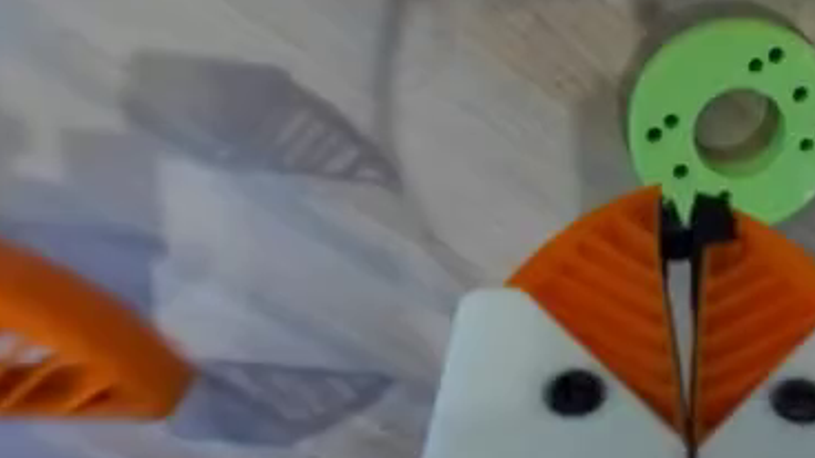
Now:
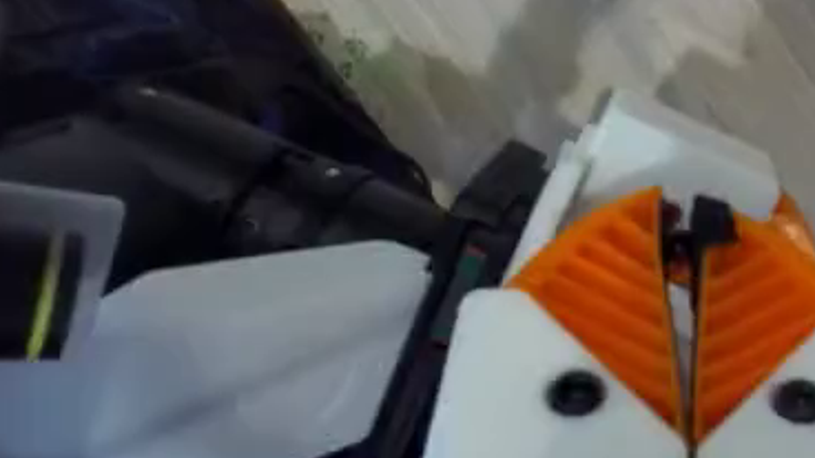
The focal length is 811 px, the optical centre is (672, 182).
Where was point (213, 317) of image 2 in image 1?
out of view
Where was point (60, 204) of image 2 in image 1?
out of view
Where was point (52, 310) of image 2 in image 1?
out of view
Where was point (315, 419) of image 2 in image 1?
out of view
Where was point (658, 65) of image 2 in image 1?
[112, 83]
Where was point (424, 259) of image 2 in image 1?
out of view
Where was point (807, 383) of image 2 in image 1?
on the gripper
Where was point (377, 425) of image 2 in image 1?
out of view
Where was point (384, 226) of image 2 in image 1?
out of view
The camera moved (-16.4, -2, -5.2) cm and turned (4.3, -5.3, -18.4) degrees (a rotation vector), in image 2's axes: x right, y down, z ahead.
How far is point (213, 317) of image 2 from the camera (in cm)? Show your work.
Match in image 1: out of view, so can't triangulate
Depth: about 16.9 cm
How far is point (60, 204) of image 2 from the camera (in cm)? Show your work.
Match in image 1: out of view, so can't triangulate
Depth: about 12.4 cm
